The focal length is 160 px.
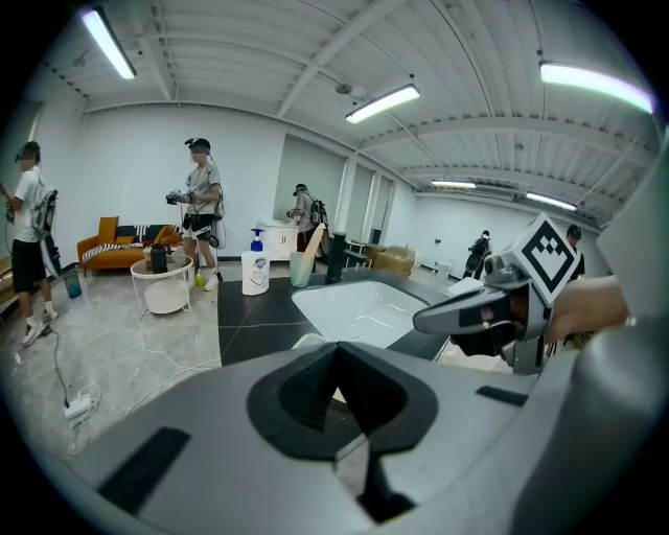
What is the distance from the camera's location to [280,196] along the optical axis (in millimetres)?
2670

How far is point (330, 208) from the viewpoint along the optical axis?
3.389 metres

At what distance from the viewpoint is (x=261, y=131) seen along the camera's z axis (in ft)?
6.701

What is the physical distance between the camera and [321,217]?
92.71 inches

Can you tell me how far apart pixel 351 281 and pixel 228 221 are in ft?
8.474

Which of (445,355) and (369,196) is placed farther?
(369,196)

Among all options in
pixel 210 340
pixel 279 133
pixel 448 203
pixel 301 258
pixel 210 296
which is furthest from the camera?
pixel 448 203

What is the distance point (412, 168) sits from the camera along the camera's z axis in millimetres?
3514

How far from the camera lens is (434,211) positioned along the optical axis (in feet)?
14.425

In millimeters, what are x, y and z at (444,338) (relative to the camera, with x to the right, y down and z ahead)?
(247, 164, 292)

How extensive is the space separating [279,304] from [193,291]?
186.9 cm

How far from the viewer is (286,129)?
225.1 cm

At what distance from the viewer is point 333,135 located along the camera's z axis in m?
2.548

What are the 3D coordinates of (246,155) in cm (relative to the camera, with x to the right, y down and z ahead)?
(-145.3, -180.7, 206.6)

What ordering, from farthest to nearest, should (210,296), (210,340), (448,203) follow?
(448,203)
(210,296)
(210,340)

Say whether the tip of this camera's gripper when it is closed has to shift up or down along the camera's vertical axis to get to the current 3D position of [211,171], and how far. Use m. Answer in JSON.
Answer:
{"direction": "up", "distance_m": 0.987}

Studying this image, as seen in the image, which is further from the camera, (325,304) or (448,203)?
(448,203)

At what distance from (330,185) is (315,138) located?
3.355ft

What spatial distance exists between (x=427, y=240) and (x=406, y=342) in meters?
5.327

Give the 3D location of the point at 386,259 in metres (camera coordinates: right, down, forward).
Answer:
(1.071, -0.112, 3.181)

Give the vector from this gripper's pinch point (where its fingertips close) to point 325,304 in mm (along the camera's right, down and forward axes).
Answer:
(-37, 70, 370)

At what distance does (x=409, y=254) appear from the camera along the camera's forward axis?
3.201 m

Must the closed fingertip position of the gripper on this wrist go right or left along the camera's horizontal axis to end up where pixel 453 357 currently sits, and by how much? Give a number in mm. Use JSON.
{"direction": "right", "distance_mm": 1090}

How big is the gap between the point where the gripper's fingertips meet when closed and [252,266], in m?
0.320

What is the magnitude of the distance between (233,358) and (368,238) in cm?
421.9

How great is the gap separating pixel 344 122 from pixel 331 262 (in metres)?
3.085

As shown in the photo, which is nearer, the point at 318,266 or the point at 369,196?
the point at 318,266
